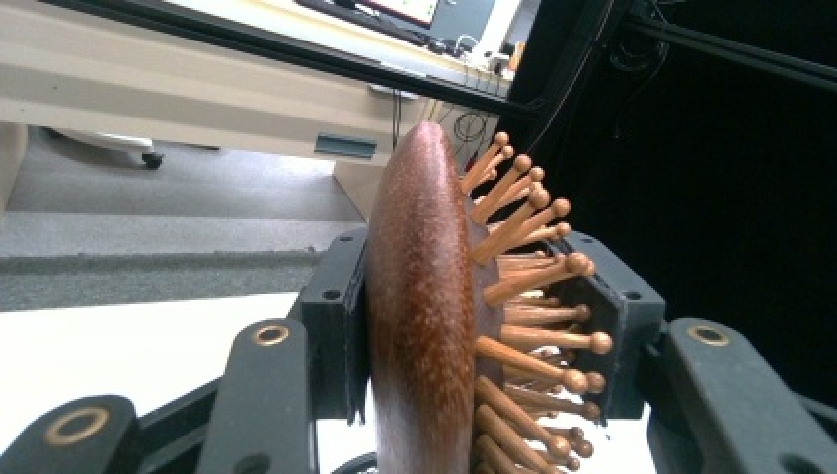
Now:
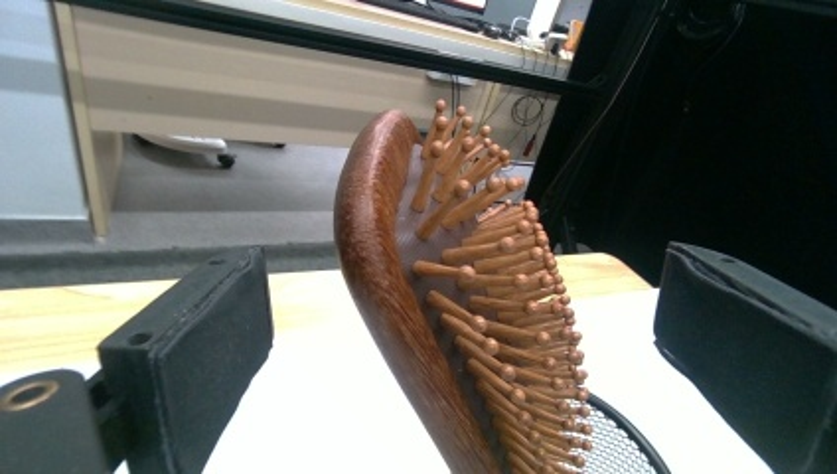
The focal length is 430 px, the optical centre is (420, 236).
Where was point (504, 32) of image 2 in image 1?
[449, 48]
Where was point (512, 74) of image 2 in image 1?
[452, 91]
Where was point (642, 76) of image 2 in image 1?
[577, 102]
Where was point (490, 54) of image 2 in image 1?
[434, 69]
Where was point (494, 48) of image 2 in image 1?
[438, 64]
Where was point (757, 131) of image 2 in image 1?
[677, 161]
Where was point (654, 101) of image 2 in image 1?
[587, 127]
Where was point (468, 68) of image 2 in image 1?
[408, 82]
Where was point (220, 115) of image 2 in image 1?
[141, 112]
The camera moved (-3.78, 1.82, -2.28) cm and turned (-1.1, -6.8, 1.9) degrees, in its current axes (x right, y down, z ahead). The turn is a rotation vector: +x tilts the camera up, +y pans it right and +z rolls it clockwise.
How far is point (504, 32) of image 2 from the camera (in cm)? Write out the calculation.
Match in image 1: (449, 48)
Lens distortion: small
Corrected for the turn = (449, 48) rotated by (1.1, 6.8, -1.9) degrees = (495, 34)
Disparity in x = 495 - 504 = -9 px, too small to triangulate
Depth by eye ≈ 153.3 cm
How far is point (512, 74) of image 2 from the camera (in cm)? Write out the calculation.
Match in image 1: (452, 91)
Lens distortion: small
Corrected for the turn = (452, 91) rotated by (1.1, 6.8, -1.9) degrees = (499, 78)
Disparity in x = 499 - 512 = -13 px
Pixels from centre = 499 - 420 = 79 px
Depth = (focal length * move right - pixels from centre * move ahead) / disparity = (430 * (-3.78) - 79 * (-2.28)) / (-13) = (-1625.4 - (-180.12)) / (-13) = -1445.28 / (-13) = 111.2 cm
